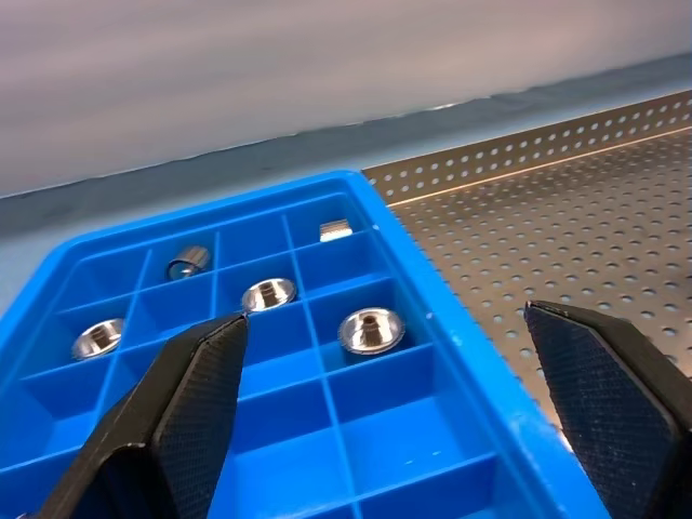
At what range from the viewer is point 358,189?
0.300 meters

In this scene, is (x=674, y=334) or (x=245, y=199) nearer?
(x=674, y=334)

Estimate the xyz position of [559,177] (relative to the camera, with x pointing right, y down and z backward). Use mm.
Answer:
(200, -80, -401)

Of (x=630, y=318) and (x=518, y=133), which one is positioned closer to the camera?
(x=630, y=318)

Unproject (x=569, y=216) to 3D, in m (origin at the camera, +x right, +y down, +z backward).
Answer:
(0.179, -0.037, -0.343)

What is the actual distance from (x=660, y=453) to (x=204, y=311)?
0.250m

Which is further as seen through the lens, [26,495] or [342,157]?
[342,157]

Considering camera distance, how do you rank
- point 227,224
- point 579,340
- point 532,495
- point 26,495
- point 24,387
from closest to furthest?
point 579,340
point 532,495
point 26,495
point 24,387
point 227,224

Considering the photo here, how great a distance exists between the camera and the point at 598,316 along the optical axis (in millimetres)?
83

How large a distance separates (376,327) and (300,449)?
0.225 feet

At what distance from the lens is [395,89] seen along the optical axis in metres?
0.590

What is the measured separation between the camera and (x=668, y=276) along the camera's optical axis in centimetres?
27.2

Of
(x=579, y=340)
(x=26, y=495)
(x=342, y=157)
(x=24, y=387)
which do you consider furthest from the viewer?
(x=342, y=157)

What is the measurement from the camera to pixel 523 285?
0.929 ft

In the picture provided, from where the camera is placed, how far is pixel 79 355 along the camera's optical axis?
0.244m

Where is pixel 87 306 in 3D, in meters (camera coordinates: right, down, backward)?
(-0.157, 0.026, -0.258)

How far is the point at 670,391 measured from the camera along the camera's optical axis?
0.063 meters

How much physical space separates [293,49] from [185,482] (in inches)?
22.20

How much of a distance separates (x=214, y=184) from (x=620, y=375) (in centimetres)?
49.7

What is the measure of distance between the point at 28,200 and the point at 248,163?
0.299 meters

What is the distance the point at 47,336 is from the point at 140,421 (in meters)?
0.225

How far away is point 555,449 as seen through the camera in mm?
129

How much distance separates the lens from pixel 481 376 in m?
0.154
